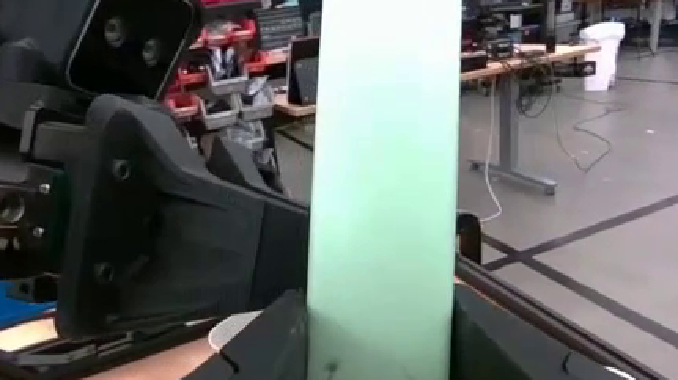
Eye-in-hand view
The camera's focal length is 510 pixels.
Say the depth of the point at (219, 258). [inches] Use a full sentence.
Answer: The estimated depth of the point at (219, 258) from the camera is 4.9in.
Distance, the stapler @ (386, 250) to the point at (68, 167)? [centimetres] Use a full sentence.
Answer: The real-world distance between the stapler @ (386, 250) and the point at (68, 167) is approximately 7.8cm.
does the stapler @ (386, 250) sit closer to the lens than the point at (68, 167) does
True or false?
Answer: True
